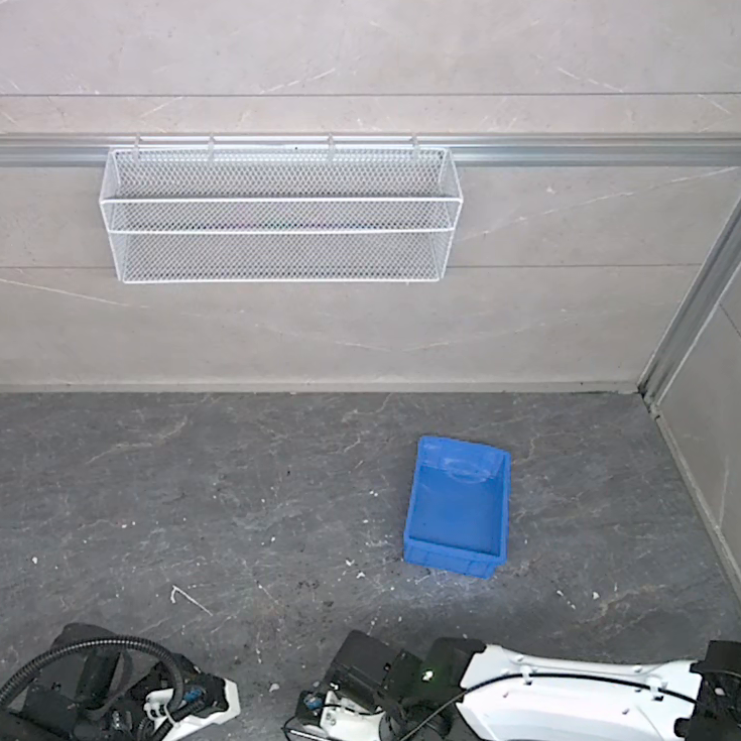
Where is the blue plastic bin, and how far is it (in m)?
(458, 492), 1.099 m
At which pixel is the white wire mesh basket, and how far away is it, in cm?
(163, 228), 95.9 cm
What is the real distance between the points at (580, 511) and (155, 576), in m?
0.627
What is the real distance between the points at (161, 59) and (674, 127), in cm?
64.9
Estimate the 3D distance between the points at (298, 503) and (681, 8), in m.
0.760
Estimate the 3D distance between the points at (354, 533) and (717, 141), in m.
0.691
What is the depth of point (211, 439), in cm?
117.1
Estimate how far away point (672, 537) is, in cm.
105.5
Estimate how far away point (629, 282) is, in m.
1.112
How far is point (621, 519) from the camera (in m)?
1.076
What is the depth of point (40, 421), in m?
1.193
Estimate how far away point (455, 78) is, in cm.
88.2
